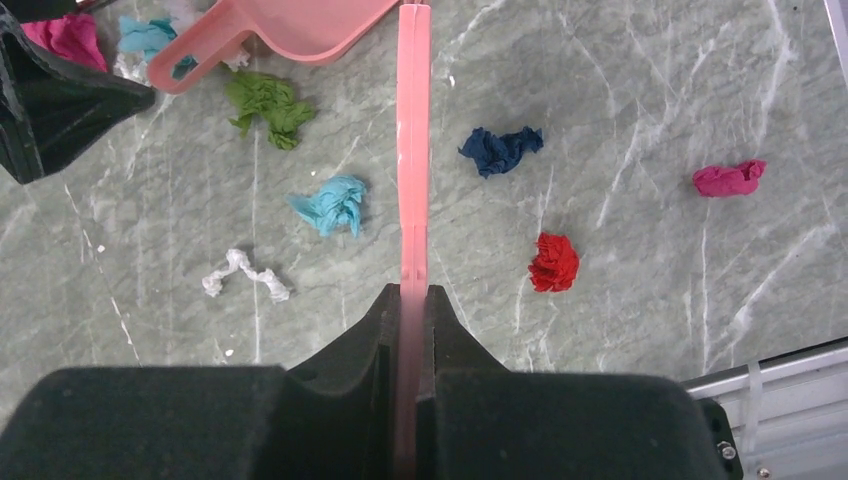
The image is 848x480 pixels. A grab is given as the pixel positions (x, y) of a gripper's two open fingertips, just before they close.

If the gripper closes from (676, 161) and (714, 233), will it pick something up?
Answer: No

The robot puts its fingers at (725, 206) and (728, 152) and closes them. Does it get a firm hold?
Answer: Yes

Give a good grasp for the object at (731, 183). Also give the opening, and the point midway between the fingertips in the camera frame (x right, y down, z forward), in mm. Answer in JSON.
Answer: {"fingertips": [[723, 151], [726, 209]], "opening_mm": 42, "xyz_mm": [213, -41, 312]}

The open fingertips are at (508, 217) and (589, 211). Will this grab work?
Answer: No

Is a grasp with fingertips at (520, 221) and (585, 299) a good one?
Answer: Yes

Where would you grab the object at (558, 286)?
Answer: [[514, 260], [587, 259]]

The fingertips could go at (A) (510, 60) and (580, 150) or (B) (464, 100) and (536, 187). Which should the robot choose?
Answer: B

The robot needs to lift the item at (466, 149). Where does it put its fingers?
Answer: [[499, 118], [502, 190]]

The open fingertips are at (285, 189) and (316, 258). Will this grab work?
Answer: No

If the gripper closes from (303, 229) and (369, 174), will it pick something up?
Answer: Yes

